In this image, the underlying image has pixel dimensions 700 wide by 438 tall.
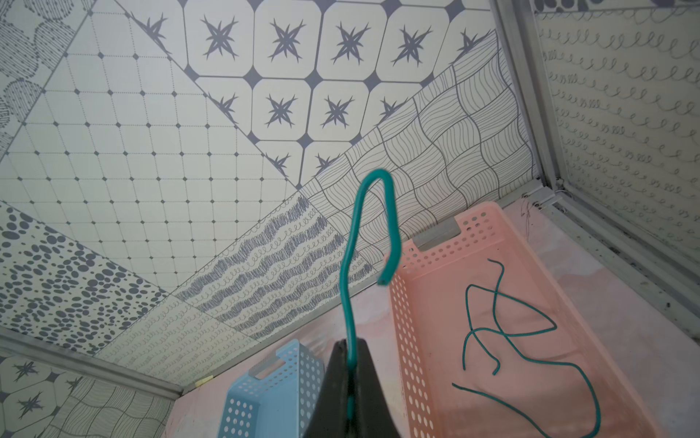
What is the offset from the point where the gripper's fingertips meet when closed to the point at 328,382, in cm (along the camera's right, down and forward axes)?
(-0.6, -0.5, -2.3)

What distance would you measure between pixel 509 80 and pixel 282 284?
1.893ft

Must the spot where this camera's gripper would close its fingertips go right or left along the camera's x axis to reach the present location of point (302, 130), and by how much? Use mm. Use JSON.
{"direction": "left", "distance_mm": 73}

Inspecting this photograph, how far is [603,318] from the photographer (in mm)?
290

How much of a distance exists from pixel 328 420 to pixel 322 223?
44.2cm

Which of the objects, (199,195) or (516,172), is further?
(516,172)

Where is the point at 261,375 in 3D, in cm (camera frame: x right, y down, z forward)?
(-18.6, 33.0, 53.7)

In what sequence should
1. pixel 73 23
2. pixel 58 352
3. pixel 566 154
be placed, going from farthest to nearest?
pixel 58 352 → pixel 566 154 → pixel 73 23

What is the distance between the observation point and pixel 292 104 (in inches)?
14.95

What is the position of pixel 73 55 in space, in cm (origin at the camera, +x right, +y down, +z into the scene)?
(-36.7, -19.8, 32.7)

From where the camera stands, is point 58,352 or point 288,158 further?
point 58,352

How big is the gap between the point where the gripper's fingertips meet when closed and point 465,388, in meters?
0.331

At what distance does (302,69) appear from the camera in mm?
357

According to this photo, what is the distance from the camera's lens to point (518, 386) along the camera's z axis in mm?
300

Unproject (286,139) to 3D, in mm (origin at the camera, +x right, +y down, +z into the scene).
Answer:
(-100, -116, 407)

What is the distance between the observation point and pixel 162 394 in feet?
2.567

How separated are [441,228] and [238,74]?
0.389 meters

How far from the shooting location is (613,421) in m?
0.240

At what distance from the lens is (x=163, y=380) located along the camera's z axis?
783mm

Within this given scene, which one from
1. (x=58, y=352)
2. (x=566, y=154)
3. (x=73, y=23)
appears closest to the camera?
(x=73, y=23)

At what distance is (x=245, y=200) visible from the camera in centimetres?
46.0

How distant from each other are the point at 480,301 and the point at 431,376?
0.428 ft

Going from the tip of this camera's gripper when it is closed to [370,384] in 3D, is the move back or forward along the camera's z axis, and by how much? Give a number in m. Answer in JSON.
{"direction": "back", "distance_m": 0.024}

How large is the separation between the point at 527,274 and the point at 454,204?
17.8 cm

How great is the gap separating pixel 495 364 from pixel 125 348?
0.901 metres

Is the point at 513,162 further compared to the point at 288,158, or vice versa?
the point at 513,162

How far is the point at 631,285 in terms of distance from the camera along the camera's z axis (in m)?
0.300
